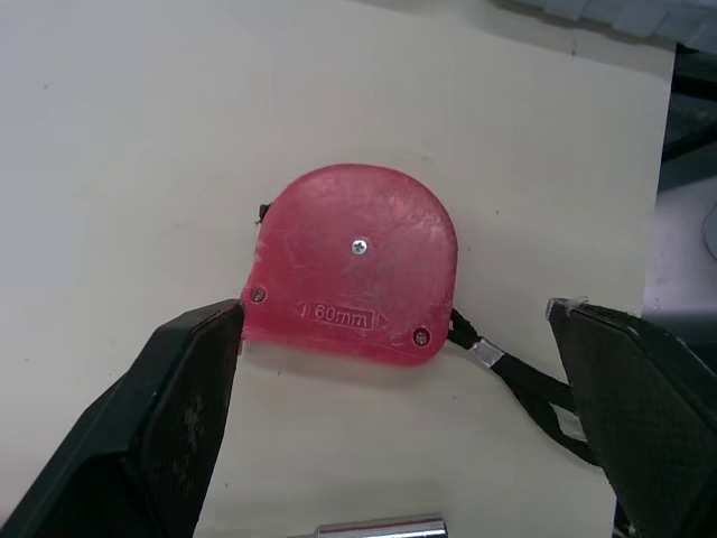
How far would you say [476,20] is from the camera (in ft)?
0.55

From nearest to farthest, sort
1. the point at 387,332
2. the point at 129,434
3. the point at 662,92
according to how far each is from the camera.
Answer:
the point at 129,434, the point at 387,332, the point at 662,92

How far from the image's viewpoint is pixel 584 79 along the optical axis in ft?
0.54

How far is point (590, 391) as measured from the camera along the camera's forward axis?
84mm

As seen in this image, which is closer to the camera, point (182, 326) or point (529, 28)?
point (182, 326)

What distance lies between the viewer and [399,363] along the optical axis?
11.7 centimetres

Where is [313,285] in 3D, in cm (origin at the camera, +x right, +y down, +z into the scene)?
(-1.2, 0.5, 11.9)

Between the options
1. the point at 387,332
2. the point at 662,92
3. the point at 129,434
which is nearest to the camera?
the point at 129,434

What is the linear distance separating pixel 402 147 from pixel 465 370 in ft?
0.26

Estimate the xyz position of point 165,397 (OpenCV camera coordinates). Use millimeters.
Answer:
(-27, 18, 62)

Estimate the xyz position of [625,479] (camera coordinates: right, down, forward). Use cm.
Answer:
(4.5, 3.5, 7.3)

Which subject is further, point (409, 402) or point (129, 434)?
point (409, 402)

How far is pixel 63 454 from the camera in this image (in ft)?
0.18

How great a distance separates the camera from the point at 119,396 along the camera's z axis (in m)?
0.06

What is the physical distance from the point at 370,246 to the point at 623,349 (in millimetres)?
66

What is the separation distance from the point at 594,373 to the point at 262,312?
0.260 feet

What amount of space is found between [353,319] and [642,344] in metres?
0.07

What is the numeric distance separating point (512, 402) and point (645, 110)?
0.381 feet

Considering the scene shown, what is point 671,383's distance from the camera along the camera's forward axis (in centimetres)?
6.3

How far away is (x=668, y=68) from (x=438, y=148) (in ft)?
0.30

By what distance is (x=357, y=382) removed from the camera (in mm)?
134

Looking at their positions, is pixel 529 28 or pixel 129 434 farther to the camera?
pixel 529 28

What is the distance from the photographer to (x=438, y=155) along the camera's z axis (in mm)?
156
